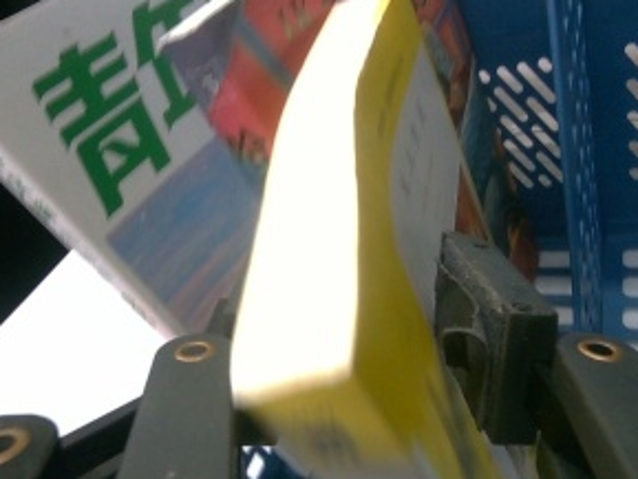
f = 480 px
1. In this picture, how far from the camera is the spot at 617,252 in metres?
0.30 m
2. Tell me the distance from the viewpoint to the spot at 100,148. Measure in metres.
0.18 m
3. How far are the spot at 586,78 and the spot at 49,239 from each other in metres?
1.51 m
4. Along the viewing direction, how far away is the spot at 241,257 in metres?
0.23 m
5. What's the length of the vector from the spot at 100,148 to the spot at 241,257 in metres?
0.08 m
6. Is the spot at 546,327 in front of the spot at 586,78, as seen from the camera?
Yes
